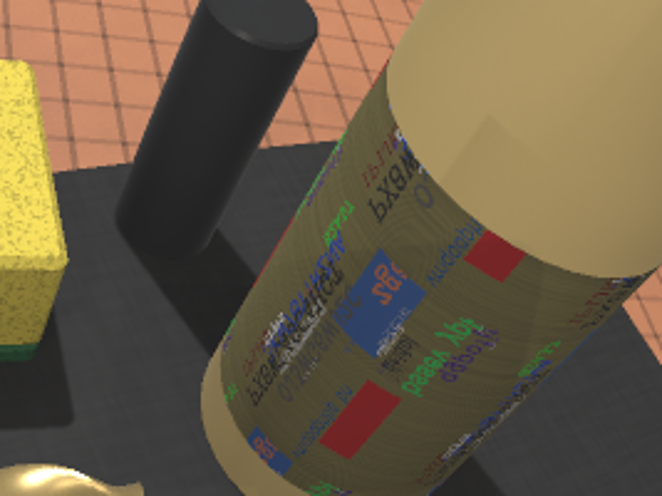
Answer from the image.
Tell me: point (x=140, y=484) or point (x=350, y=85), which is nearer the camera?
=> point (x=140, y=484)
From this vantage point, how far off is the cylinder seen at (x=214, y=110) in cm? Number only.
=> 24.6
Determine whether point (x=55, y=393) or point (x=80, y=155) is closer to the camera.
=> point (x=55, y=393)
How far back is point (x=147, y=221) relative to point (x=388, y=368), as seen by the camera in cm? Number only.
=> 7.0
What is the direct line distance between point (x=140, y=484) and the cylinder seen at (x=214, y=110) in cm? Number only.
=> 8.5
